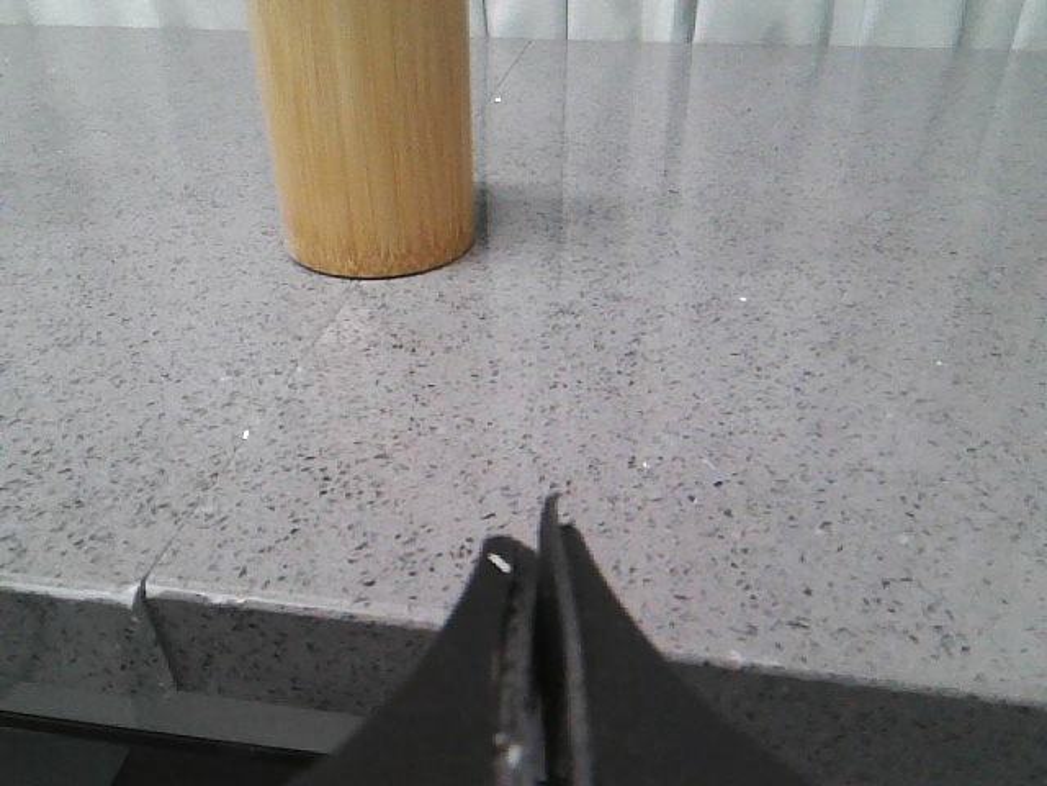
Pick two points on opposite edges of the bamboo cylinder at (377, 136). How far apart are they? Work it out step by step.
Real size: about 7.8 cm
Endpoints: (268, 142), (474, 132)
Size in pixels = sqrt((474 - 268)^2 + (142 - 132)^2) = 206 px
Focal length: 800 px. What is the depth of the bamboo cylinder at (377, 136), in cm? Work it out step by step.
Depth = focal length * real size / size in pixels = 800 * 7.8 / 206 = 30.3 cm
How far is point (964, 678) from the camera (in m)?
0.165
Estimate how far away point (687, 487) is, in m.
0.214
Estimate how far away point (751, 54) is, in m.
0.652
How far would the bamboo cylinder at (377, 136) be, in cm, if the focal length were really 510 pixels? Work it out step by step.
Depth = focal length * real size / size in pixels = 510 * 7.8 / 206 = 19.3 cm
